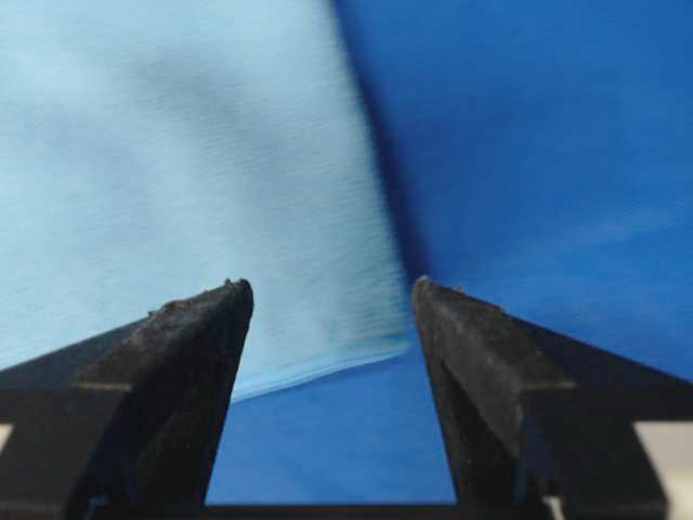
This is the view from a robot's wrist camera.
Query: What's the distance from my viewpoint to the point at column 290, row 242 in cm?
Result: The estimated depth of the point at column 290, row 242 from the camera is 21.6 centimeters.
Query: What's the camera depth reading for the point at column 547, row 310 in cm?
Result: The estimated depth of the point at column 547, row 310 from the camera is 21.5 centimeters.
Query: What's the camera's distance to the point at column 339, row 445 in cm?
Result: The point at column 339, row 445 sits 21.7 centimeters from the camera.
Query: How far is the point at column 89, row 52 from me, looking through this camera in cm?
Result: The distance from the camera to the point at column 89, row 52 is 22.7 centimeters.
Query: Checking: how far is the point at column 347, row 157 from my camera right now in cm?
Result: In this image, the depth of the point at column 347, row 157 is roughly 21.9 centimeters.
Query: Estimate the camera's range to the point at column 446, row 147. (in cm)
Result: Measured from the camera, the point at column 446, row 147 is 22.2 centimeters away.
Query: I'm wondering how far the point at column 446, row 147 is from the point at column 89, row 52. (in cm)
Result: The vector from the point at column 89, row 52 to the point at column 446, row 147 has a length of 11.9 centimeters.
